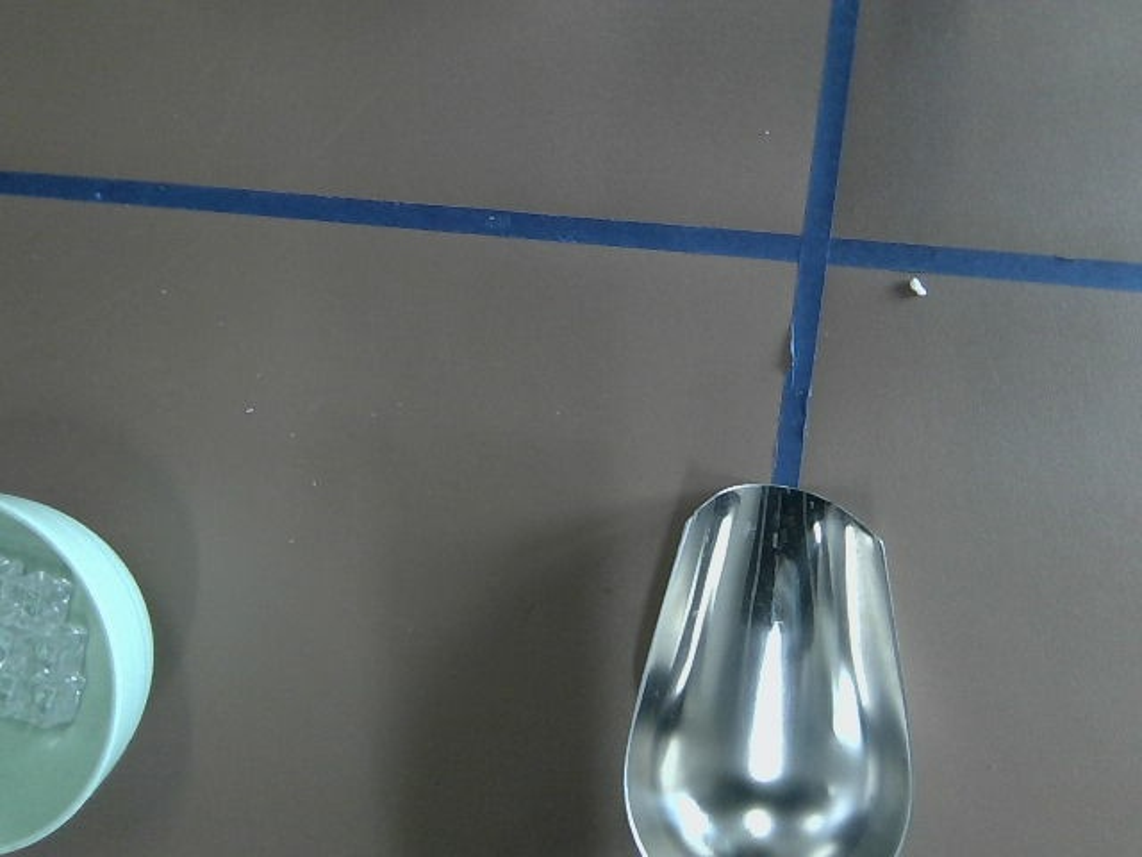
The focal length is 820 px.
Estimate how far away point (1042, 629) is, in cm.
30.6
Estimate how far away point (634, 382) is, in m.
0.319
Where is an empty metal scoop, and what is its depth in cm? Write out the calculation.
Location: (771, 690)
Opposite edges: (643, 670), (900, 670)
Span in pixels = 900 - 643 = 257 px
Actual span: about 9.3 cm
Distance from the camera = focal length * actual span / span in pixels = 820 * 9.3 / 257 = 29.7 cm
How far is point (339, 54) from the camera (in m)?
0.325
